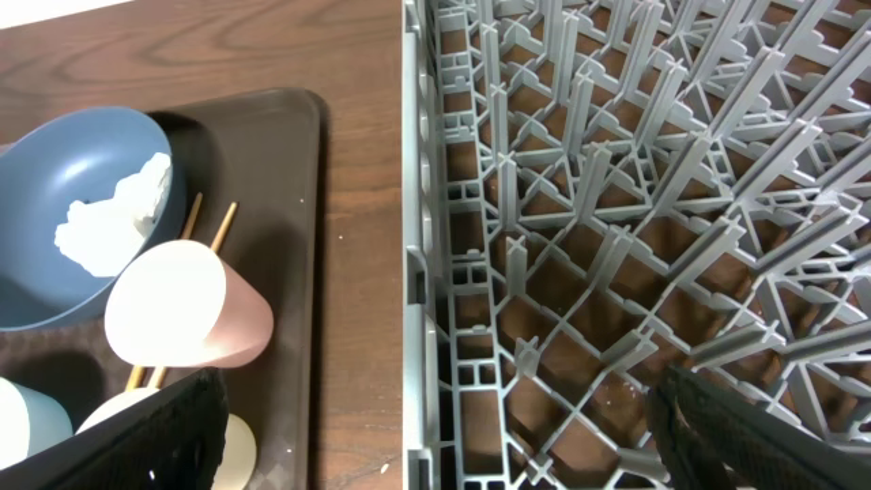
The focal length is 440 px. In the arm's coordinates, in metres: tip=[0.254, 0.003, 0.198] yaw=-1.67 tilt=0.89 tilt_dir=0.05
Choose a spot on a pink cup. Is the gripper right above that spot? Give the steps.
Pink cup: pixel (188, 315)
Spot straight below the gripper: (490, 436)
Gap right in the image ≈ -0.164 m
Gap up in the image ≈ 0.061 m
Image right, in the arm's axes = (cos(yaw), sin(yaw)) = (cos(-1.67), sin(-1.67)) = (-0.099, -0.995)
Image up, in the arm's axes = (-sin(yaw), cos(yaw)) = (0.995, -0.099)
Move = gap right × image right + gap up × image up = -0.164 × (-0.099, -0.995) + 0.061 × (0.995, -0.099) = (0.077, 0.157) m
Target = tip + move = (0.254, 0.003) + (0.077, 0.157) = (0.331, 0.160) m
Distance to move = √(0.077² + 0.157²) = 0.175 m
Lined up (within 0.02 m)? 0.175 ≥ 0.02, so no
